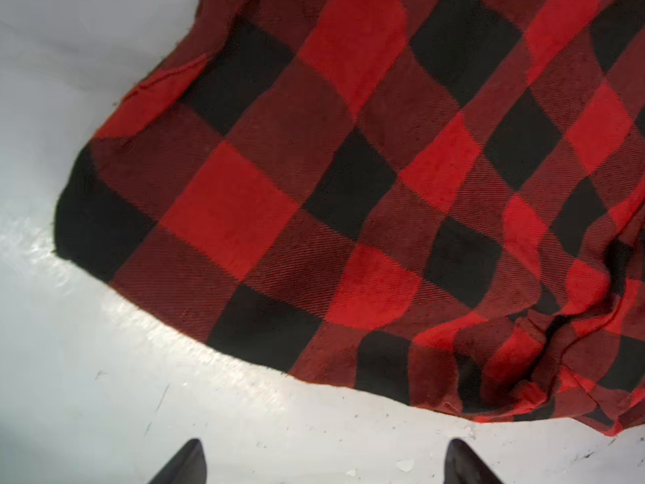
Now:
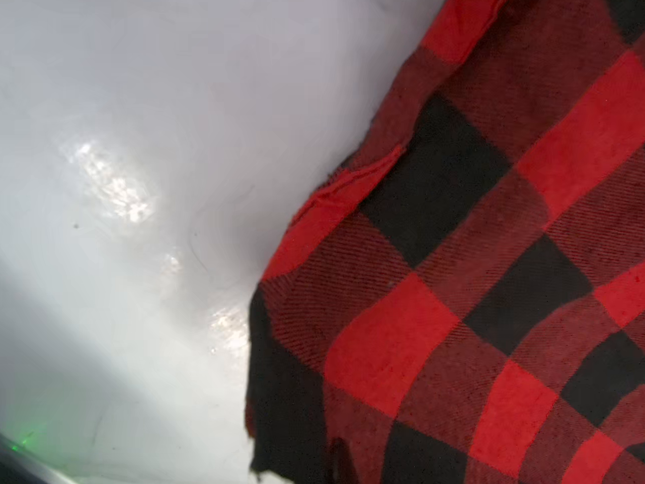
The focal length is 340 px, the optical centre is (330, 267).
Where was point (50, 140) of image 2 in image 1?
out of view
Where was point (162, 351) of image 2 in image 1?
[10, 382]
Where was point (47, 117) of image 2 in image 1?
out of view
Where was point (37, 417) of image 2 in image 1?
out of view
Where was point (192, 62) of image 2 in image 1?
out of view
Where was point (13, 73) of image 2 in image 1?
out of view
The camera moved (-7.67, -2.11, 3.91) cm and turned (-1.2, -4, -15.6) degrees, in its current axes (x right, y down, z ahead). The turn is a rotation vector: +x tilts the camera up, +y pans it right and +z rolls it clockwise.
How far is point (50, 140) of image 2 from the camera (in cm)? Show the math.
In image 1: out of view, so can't triangulate
Depth ≈ 8.8 cm
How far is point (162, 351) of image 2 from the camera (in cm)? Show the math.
In image 1: (10, 382)
Lens distortion: small
Corrected for the turn = (10, 382) rotated by (1.2, 4, 15.6) degrees = (37, 286)
Parallax in x = 37 − 162 = -125 px
Pixels from centre = 37 − 330 = -293 px
Depth = (focal length × move right − pixels from centre × move ahead) ÷ parallax = (340 × (-7.67) − (-293) × 3.91) ÷ (-125) = (-2607.8 − (-1145.63)) ÷ (-125) = -1462.17 ÷ (-125) = 11.7 cm
